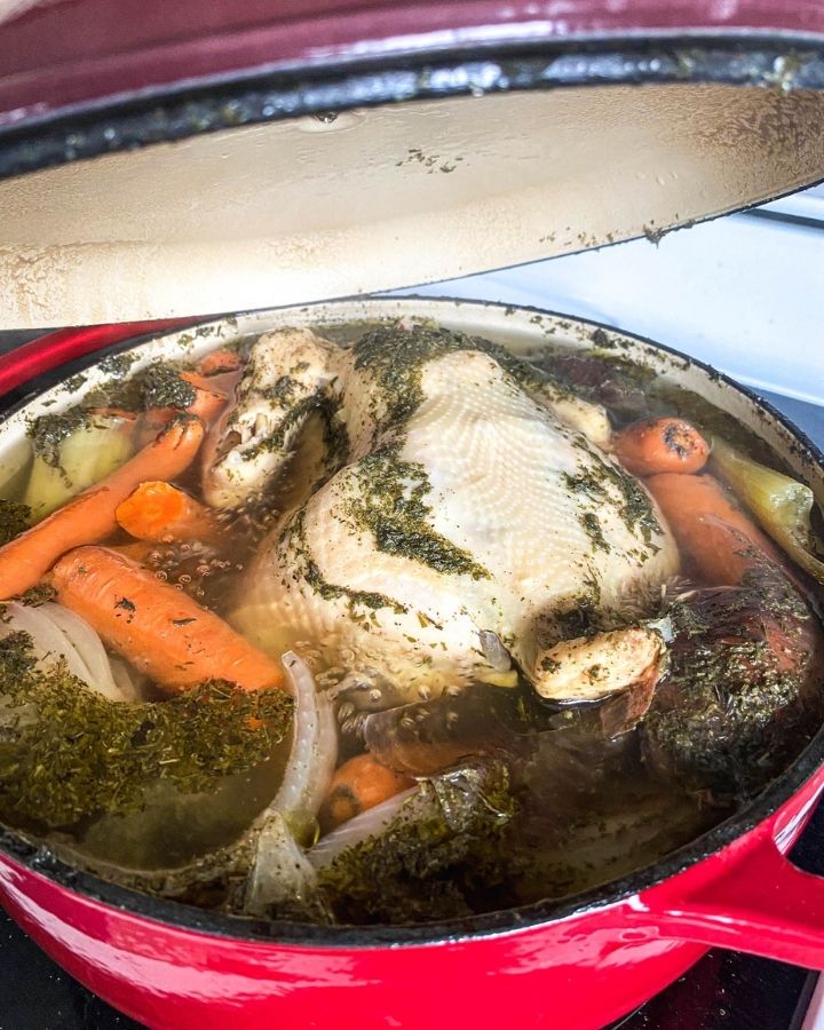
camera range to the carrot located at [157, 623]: 15.5 in
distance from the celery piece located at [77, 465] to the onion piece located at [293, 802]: 6.9 in
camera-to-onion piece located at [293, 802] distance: 13.1 in
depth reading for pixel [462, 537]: 14.6 in
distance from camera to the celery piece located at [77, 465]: 17.8 in
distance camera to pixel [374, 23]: 8.4 in
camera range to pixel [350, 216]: 13.9 in
